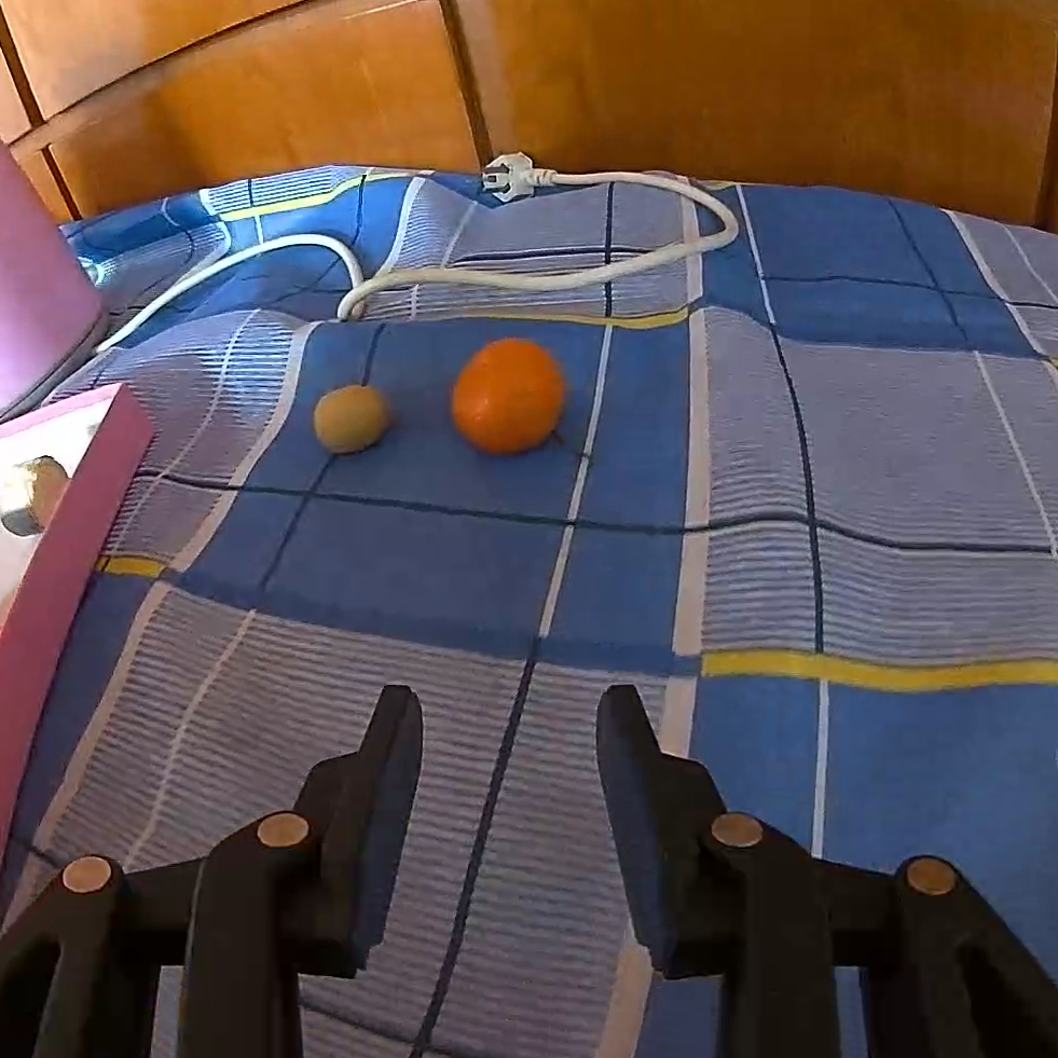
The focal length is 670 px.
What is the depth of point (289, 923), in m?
0.06
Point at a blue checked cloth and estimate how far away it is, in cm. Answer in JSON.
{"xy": [986, 545], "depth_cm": 17.2}
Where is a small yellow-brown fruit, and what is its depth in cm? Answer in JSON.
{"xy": [351, 418], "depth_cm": 23.8}
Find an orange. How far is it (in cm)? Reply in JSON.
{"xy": [507, 403], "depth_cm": 22.2}
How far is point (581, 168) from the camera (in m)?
0.38
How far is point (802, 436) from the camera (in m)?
0.21
